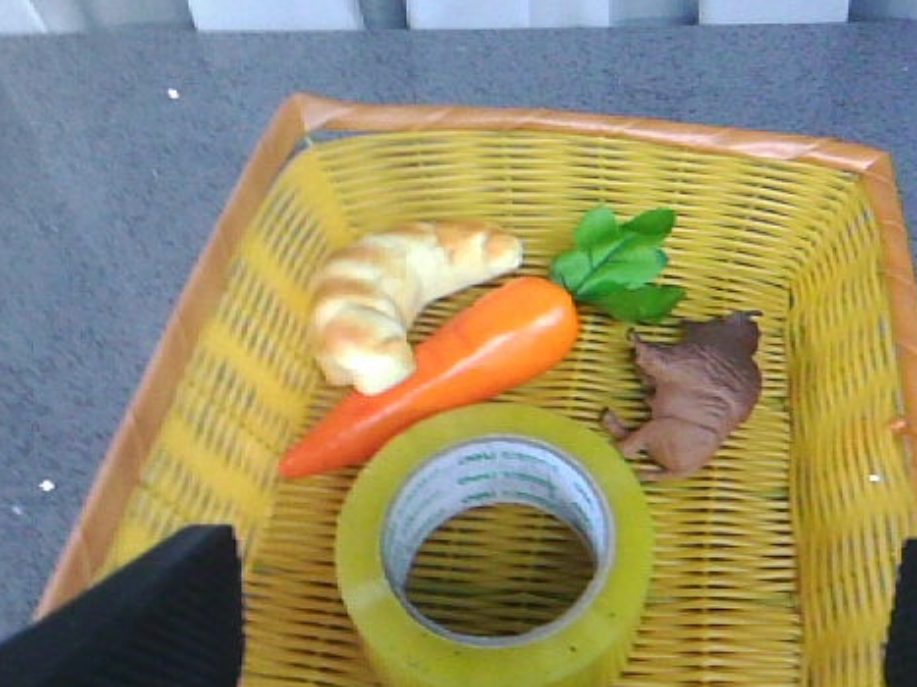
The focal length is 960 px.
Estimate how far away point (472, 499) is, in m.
0.381
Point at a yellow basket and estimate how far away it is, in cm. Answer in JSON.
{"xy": [841, 309], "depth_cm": 42.4}
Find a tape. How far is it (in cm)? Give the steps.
Location: (495, 674)
Edge pixels: (358, 631), (646, 505)
Size in pixels = sqrt((646 - 358)^2 + (631 - 505)^2) = 314 px
Real size ≈ 10.8 cm
Distance = focal length * real size / size in pixels = 960 * 10.8 / 314 = 33.0 cm
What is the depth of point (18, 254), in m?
0.490
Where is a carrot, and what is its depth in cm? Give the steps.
Location: (452, 364)
Edge pixels: (279, 467), (572, 300)
Size in pixels = sqrt((572 - 279)^2 + (467 - 300)^2) = 337 px
Real size ≈ 14.1 cm
Distance = focal length * real size / size in pixels = 960 * 14.1 / 337 = 40.2 cm
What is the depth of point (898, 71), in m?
0.591
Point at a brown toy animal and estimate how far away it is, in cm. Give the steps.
Location: (694, 393)
Edge pixels: (637, 366), (751, 411)
Size in pixels = sqrt((751 - 637)^2 + (411 - 366)^2) = 123 px
Real size ≈ 5.2 cm
Distance = focal length * real size / size in pixels = 960 * 5.2 / 123 = 40.6 cm
